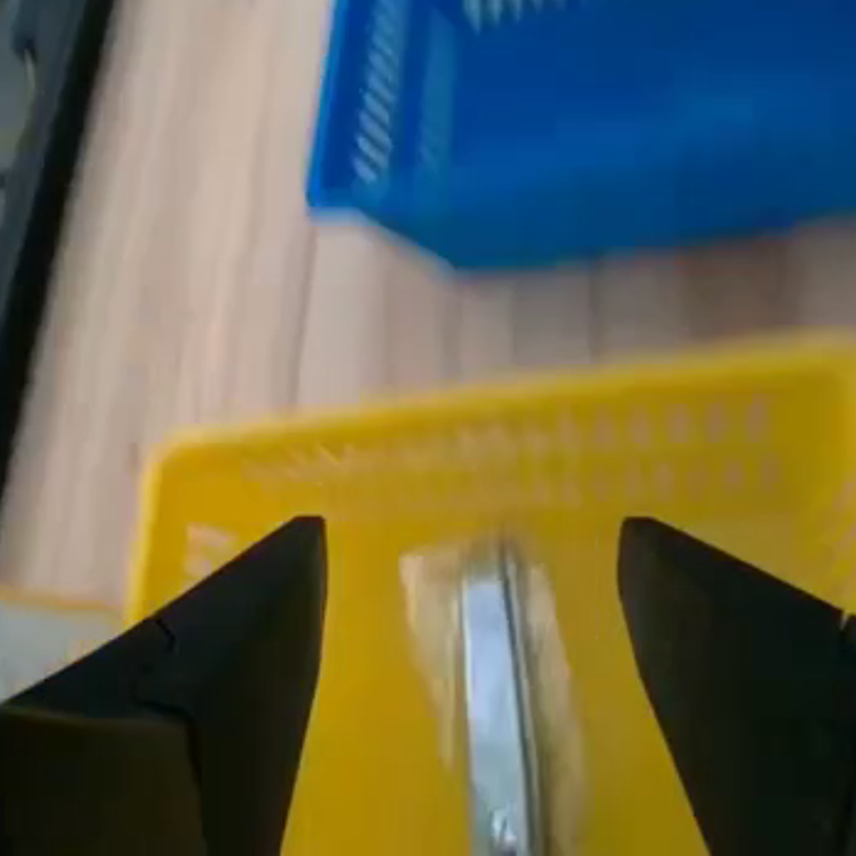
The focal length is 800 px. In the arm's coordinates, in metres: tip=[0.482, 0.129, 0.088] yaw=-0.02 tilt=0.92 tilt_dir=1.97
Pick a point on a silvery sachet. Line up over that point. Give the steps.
Silvery sachet: at (485, 685)
Where the gripper would land: (633, 658)
Offset right in the picture: about -0.031 m
Offset up in the picture: about -0.005 m
Picture right, in the arm's axes = (cos(yaw), sin(yaw)) = (cos(-0.02), sin(-0.02)) = (1.000, -0.020)
Picture up, in the arm's axes = (-sin(yaw), cos(yaw)) = (0.020, 1.000)
Move = offset right * picture right + offset up * picture up = -0.031 * (1.000, -0.020) + (-0.005) * (0.020, 1.000) = (-0.031, -0.004) m
Target = tip + move = (0.482, 0.129) + (-0.031, -0.004) = (0.451, 0.125) m
Length of the move = sqrt((-0.031)^2 + (-0.004)^2) = 0.031 m
Lined up before moving (within 0.02 m)? 0.031 >= 0.02, so no
